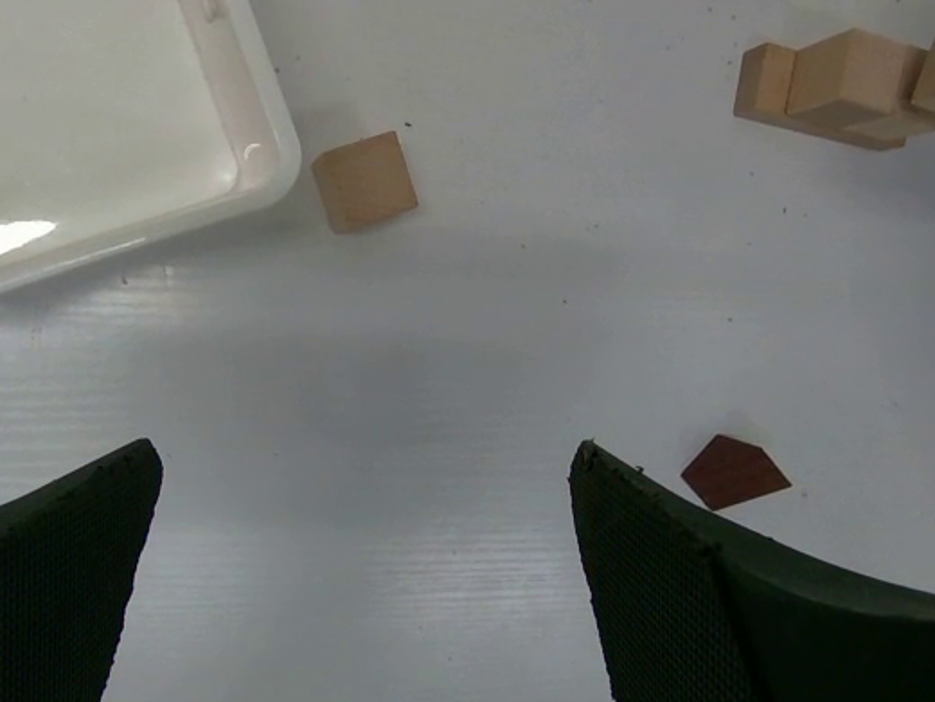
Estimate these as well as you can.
If the image is split into two equal columns numbered 0 and 1 from the right, which holds the white tray seen at (42, 105), column 0 or column 1? Return JSON. -> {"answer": "column 1"}
Dragging the white tray seen at (42, 105) to the left in the image: away from the centre or toward the centre? Return JSON. -> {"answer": "away from the centre"}
